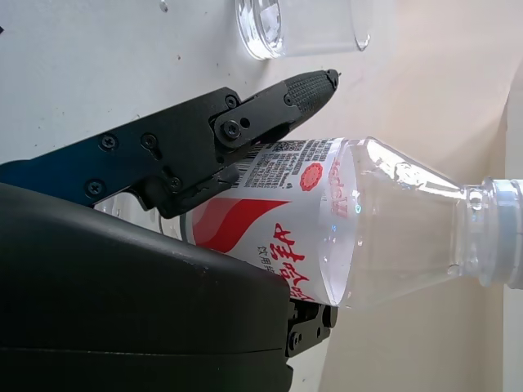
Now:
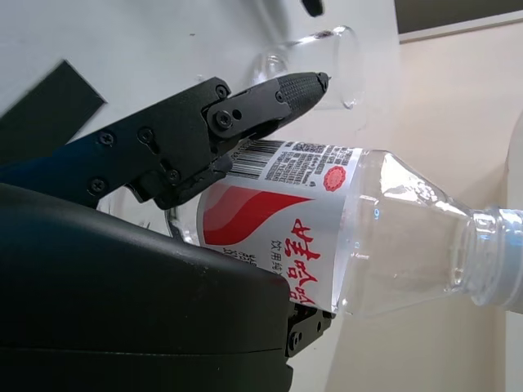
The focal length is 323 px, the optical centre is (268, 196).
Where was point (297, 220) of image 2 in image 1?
moved
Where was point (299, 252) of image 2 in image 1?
moved
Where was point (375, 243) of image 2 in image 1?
moved
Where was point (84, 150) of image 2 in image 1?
on the gripper
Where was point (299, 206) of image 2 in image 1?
moved
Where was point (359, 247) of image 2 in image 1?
moved
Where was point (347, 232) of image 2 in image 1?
moved
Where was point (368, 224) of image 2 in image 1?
moved
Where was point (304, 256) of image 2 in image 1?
moved
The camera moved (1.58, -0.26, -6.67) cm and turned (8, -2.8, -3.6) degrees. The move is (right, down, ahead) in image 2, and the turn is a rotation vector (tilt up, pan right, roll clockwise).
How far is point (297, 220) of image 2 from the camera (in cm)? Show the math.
Match in image 1: it moved, so can't triangulate
Estimated depth ≈ 9.3 cm
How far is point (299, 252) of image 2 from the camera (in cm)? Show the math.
Match in image 1: it moved, so can't triangulate
Estimated depth ≈ 9.4 cm
